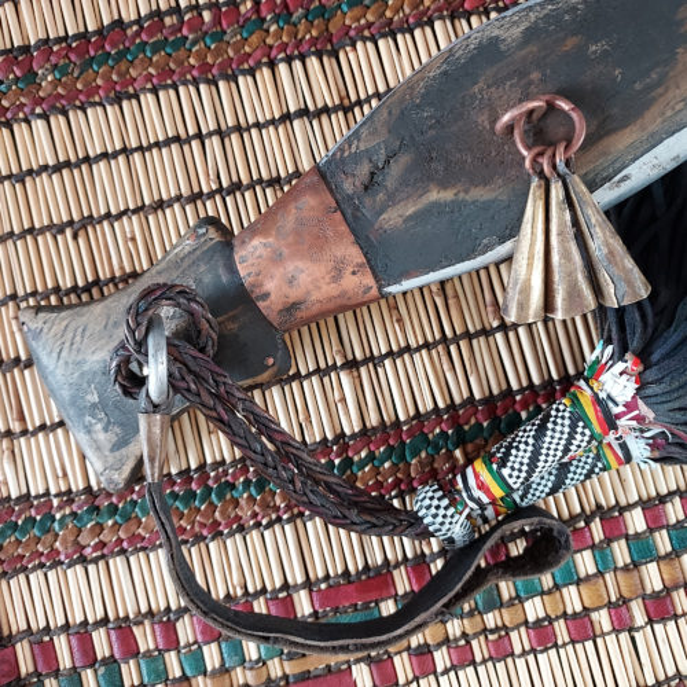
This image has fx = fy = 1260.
(1) How much is the width of the metal clasp near (155, 403) in cm?
Solution: 0.8
(2) How much is the width of the plaited leather knot near (139, 327) in cm?
Solution: 2.5
(3) How much is the width of the braided leather cord near (248, 419) in cm?
Solution: 1.3
(4) Camera-to-leather loop near (382, 627) range in cm?
Solution: 36.5
(5) how long is the thing, the braided leather cord near (248, 419)
Measure in cm.
Solution: 10.3
